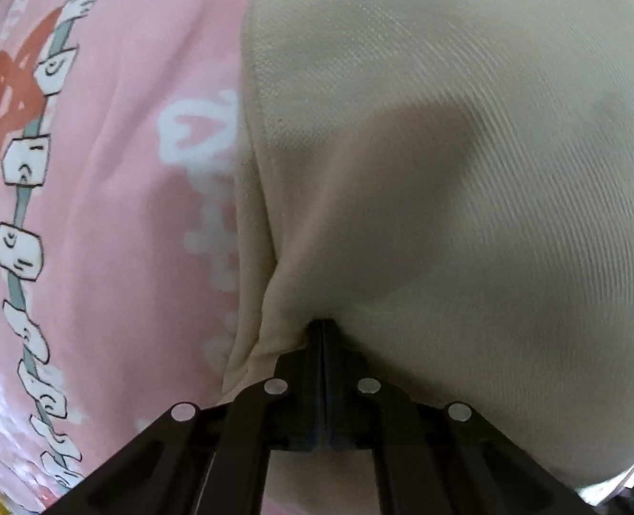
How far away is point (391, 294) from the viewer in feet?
0.325

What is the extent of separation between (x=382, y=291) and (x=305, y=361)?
36 mm

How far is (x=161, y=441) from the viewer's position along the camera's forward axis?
55 mm

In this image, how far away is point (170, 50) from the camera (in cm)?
15.5

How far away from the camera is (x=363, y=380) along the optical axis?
8.1 centimetres

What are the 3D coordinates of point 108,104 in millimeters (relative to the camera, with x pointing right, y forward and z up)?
(-160, 158, 118)

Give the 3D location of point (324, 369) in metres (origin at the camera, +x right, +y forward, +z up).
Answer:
(0.002, 0.089, -0.036)

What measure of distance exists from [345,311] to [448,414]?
0.055m

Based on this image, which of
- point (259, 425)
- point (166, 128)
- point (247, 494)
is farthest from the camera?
point (166, 128)

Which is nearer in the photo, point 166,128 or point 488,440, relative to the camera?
point 488,440

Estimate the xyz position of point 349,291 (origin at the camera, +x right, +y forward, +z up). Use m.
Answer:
(0.012, 0.106, -0.013)

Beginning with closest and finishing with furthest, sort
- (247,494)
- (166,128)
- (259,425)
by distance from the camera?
(247,494)
(259,425)
(166,128)

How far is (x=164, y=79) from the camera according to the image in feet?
0.520

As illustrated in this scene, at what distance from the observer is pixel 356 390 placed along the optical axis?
7.7 centimetres

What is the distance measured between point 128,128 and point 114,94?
0.132 feet

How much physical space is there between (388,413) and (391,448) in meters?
0.012

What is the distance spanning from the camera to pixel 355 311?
10.8cm

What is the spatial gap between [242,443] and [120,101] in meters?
0.229

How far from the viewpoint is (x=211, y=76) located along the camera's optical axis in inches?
6.34

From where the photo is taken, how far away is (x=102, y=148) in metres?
0.158

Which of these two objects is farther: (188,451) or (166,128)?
(166,128)

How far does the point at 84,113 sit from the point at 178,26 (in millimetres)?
104

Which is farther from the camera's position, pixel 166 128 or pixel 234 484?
pixel 166 128
